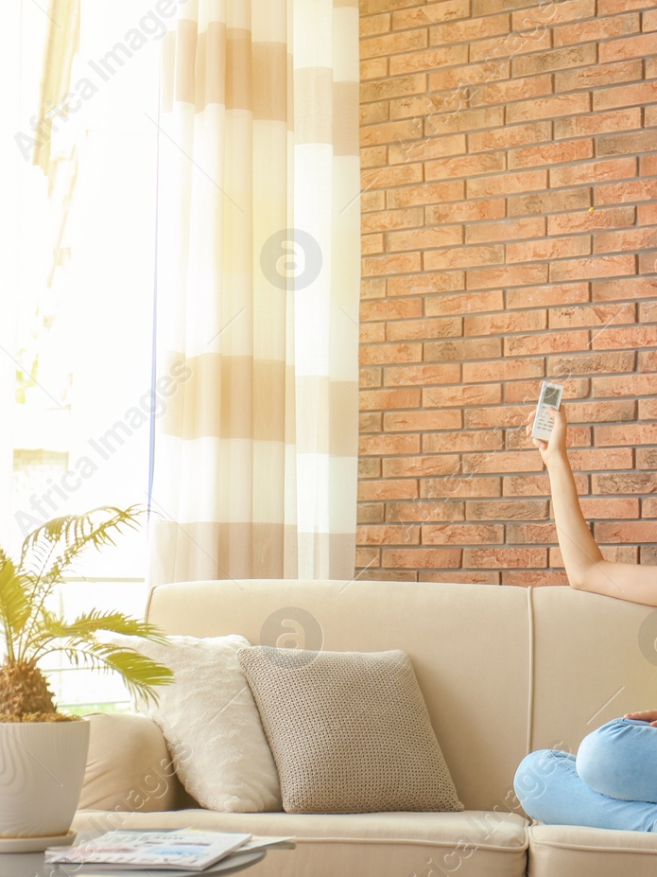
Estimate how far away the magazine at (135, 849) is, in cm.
165.2
